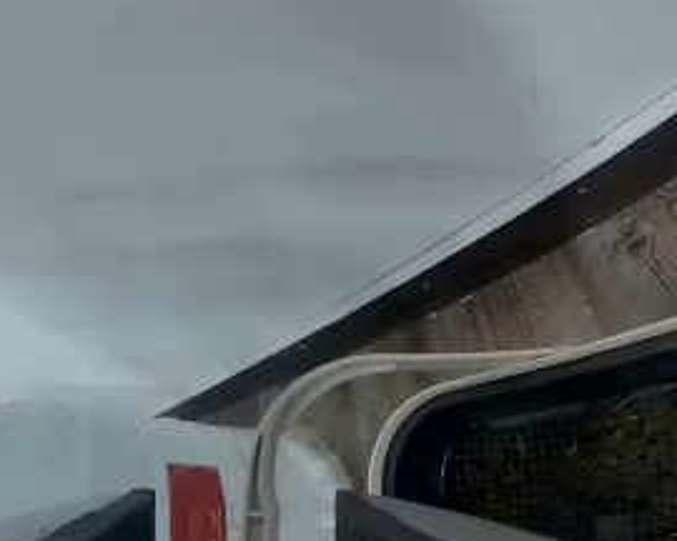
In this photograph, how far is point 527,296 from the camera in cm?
38.8

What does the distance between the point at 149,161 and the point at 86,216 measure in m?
0.080

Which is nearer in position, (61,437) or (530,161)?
(61,437)

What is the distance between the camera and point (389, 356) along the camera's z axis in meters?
0.448

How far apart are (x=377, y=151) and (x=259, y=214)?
0.331 ft

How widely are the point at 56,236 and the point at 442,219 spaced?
1.091 feet

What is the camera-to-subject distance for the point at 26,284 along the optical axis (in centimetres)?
29.6

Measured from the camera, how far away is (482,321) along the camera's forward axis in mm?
410

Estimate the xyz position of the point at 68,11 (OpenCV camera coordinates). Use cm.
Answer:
(-13.0, -14.4, 14.7)

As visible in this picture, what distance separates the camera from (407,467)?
230 millimetres

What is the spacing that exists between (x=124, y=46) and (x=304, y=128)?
12.1 centimetres

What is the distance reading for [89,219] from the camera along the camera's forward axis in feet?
0.850

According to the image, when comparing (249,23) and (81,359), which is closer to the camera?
(249,23)

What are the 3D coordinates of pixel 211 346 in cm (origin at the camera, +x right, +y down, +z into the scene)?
(-15.9, 9.8, 45.7)

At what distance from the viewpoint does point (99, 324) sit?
1.236ft

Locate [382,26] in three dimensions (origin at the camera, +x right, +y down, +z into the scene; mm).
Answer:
(30, -134, 200)

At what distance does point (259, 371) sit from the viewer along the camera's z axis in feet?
1.719

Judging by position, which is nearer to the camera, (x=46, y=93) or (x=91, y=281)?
(x=46, y=93)

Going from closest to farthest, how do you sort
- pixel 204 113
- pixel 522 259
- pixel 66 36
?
pixel 66 36 → pixel 204 113 → pixel 522 259

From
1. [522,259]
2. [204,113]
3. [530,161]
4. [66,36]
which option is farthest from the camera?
[522,259]

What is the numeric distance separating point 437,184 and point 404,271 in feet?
0.344

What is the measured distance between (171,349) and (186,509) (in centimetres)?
23.4

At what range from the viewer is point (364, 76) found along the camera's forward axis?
0.731ft
